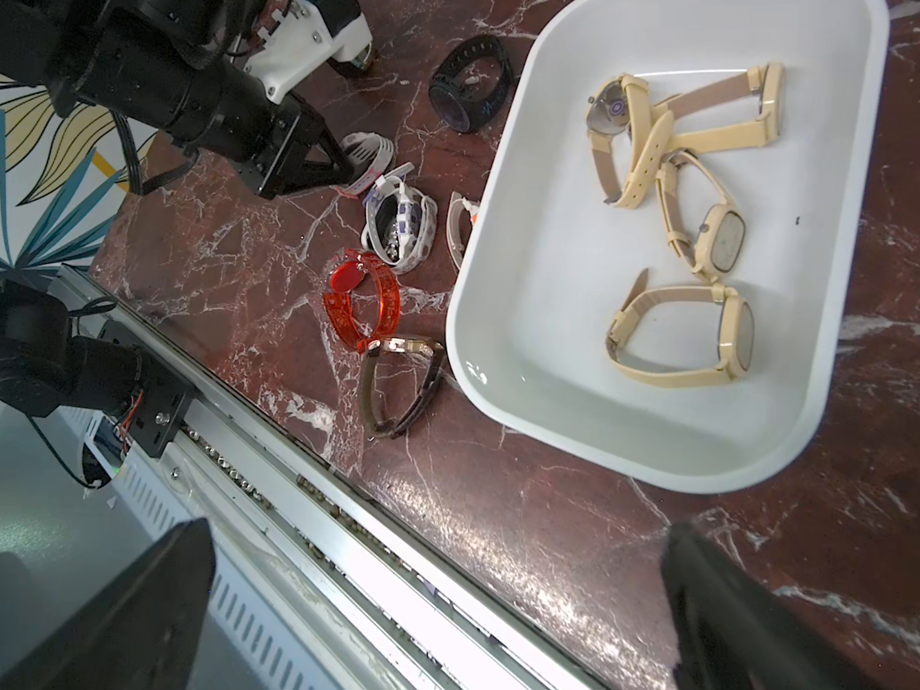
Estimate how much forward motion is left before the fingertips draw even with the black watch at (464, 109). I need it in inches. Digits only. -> 11.9
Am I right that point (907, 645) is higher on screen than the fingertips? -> No.
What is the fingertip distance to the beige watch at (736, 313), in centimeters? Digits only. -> 19.7
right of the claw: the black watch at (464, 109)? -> Yes.
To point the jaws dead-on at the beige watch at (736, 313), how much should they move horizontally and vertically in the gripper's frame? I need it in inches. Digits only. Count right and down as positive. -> (5.7, 1.0)
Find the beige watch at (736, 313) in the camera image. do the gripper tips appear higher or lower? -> Lower.
